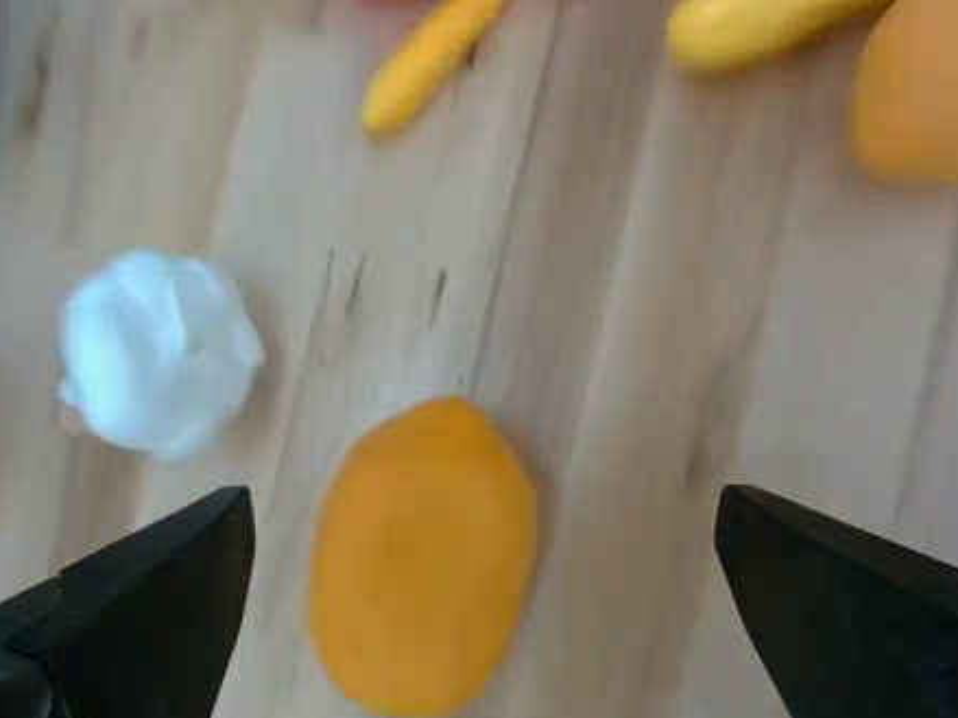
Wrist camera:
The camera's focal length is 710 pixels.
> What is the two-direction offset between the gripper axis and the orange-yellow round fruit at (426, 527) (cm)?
left: 0.9cm, down: 2.7cm
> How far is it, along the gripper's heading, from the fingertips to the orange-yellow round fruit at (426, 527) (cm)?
4.6cm
